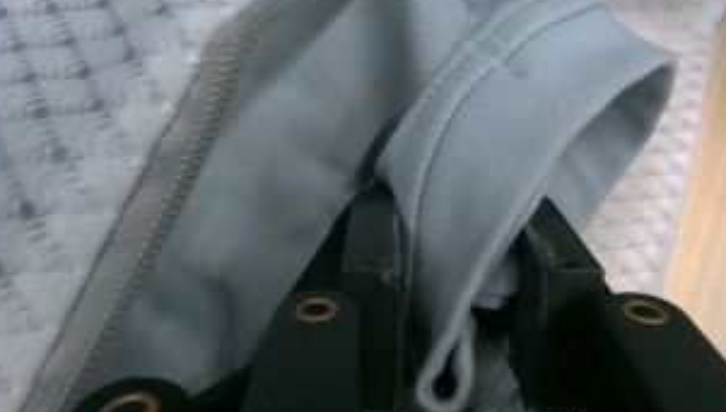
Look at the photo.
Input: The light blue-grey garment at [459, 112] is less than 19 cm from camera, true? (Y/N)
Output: Y
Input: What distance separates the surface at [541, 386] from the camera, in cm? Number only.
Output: 7.2
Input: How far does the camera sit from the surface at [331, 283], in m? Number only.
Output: 0.078
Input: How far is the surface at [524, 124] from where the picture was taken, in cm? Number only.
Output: 8.3
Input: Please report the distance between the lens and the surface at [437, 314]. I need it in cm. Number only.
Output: 8.1
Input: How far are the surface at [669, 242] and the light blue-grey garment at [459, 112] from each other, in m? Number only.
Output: 0.073
